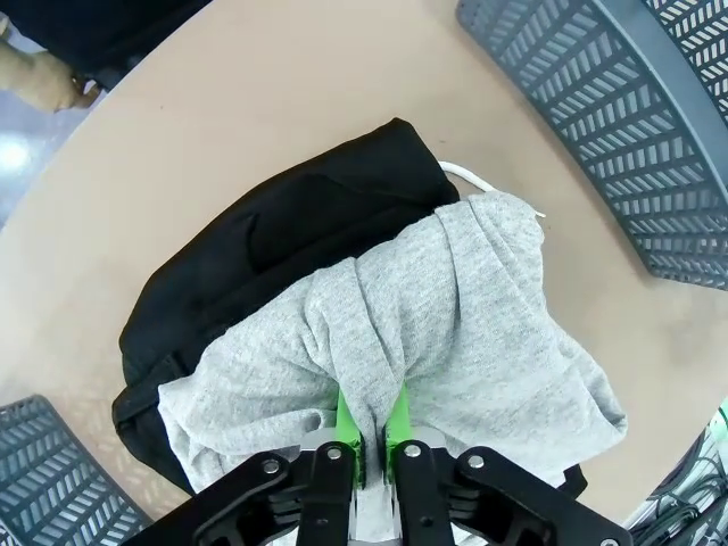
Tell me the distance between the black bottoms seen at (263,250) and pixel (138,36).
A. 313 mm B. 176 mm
A
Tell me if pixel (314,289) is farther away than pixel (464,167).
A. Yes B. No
B
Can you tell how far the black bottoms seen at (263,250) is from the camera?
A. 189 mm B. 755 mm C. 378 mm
A
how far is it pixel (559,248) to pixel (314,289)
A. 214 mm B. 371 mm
A
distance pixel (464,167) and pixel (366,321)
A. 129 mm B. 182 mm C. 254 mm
B
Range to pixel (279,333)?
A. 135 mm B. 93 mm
A
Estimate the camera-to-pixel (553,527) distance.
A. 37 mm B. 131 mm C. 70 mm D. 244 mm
C
